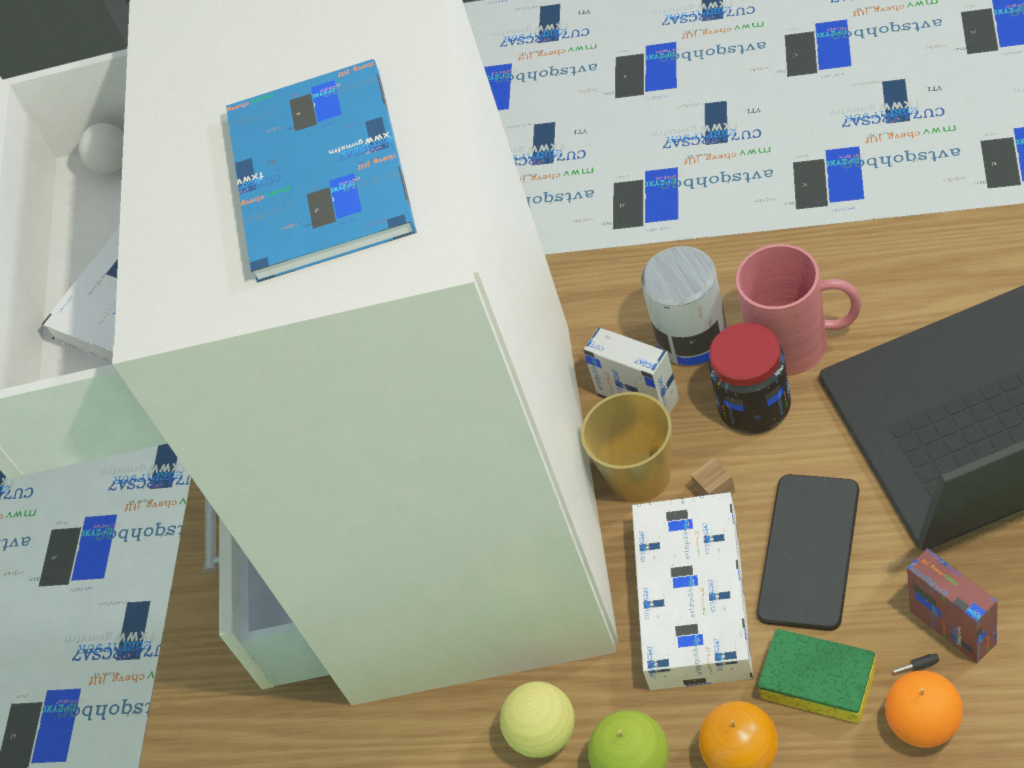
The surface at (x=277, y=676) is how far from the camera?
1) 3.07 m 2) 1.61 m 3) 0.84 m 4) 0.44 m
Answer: 2)
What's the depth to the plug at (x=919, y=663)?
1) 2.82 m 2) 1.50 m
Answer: 2)
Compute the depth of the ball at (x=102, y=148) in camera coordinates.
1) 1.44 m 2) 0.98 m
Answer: 1)
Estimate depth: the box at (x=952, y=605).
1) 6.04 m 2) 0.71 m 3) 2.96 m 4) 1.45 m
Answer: 4)
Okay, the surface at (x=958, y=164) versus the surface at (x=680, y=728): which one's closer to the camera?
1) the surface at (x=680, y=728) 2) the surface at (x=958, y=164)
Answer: 1)
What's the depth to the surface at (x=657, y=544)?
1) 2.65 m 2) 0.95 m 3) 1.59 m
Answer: 3)
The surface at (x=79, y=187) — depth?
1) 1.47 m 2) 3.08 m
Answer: 1)
